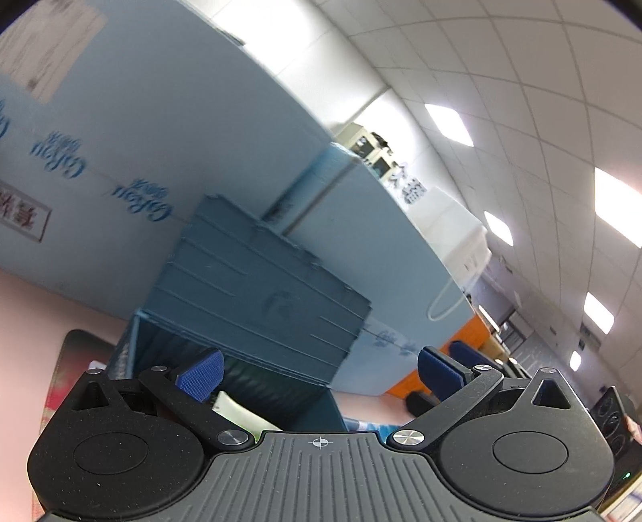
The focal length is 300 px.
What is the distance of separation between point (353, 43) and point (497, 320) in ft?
19.343

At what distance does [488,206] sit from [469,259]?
4660mm

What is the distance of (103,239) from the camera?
206 mm

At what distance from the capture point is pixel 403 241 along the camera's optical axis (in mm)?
322

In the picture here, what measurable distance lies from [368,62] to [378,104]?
63.5cm

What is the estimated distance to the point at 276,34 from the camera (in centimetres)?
271.5

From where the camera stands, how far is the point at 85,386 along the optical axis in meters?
0.069

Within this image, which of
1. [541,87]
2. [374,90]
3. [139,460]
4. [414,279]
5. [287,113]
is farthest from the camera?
[374,90]

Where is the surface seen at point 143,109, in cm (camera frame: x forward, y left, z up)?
(16.0, 12.6, 11.9)

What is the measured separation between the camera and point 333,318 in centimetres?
28.6

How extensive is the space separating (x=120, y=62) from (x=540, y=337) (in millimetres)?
7163

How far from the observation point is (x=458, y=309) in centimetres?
49.2

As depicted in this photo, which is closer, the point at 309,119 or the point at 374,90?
the point at 309,119

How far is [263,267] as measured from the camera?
0.229m

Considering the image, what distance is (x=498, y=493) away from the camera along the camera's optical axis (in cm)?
3.9

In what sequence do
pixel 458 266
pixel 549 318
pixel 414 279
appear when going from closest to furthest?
pixel 414 279 < pixel 458 266 < pixel 549 318

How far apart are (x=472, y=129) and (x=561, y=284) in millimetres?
2761

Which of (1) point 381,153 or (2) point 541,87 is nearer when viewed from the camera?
(2) point 541,87

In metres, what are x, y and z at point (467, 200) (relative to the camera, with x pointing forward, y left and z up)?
(4.858, -2.627, 1.393)

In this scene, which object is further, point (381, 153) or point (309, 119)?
point (381, 153)

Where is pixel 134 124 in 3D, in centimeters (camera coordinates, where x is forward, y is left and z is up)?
(16.3, 13.5, 11.0)

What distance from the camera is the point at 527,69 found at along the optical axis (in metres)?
1.344

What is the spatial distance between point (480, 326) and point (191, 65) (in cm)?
74.3
